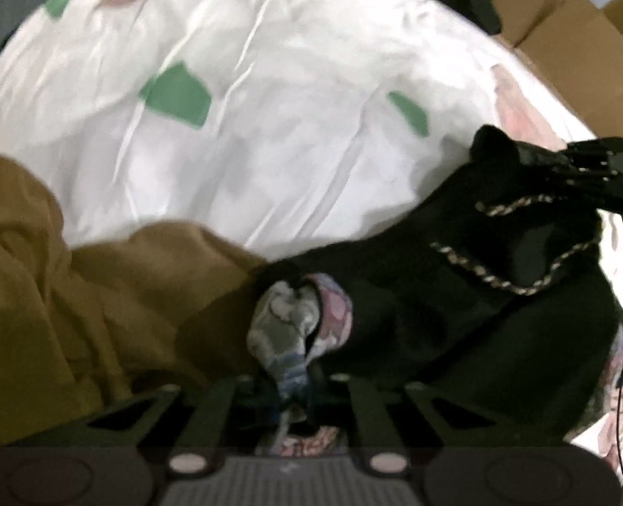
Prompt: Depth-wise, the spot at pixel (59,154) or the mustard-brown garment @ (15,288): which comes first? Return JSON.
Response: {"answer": "mustard-brown garment @ (15,288)"}

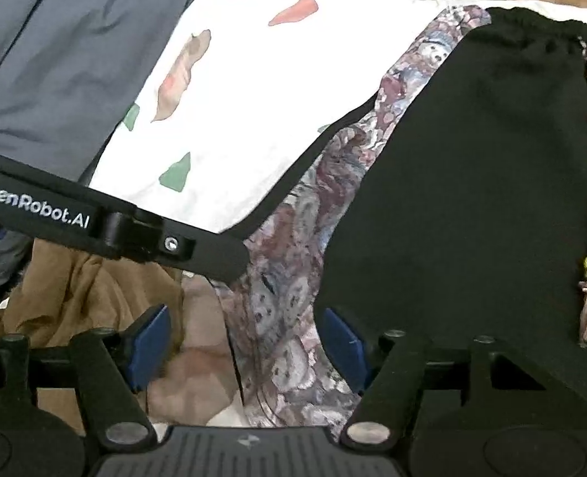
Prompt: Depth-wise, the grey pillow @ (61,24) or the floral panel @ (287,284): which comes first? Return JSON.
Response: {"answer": "floral panel"}

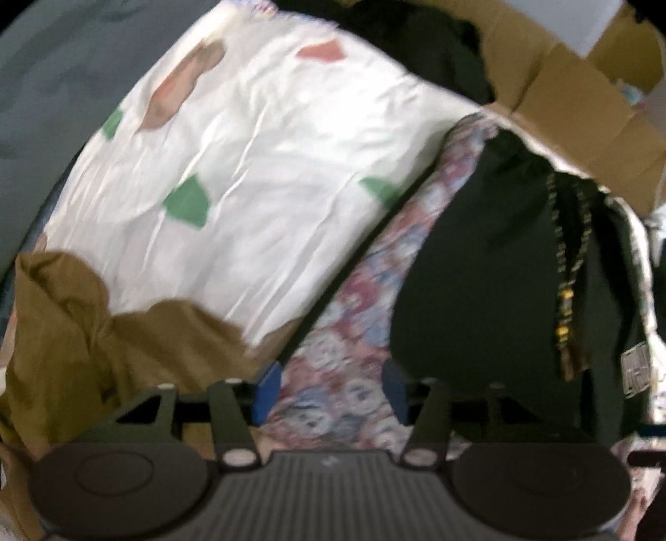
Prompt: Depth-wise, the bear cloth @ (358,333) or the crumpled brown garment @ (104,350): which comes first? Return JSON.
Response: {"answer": "crumpled brown garment"}

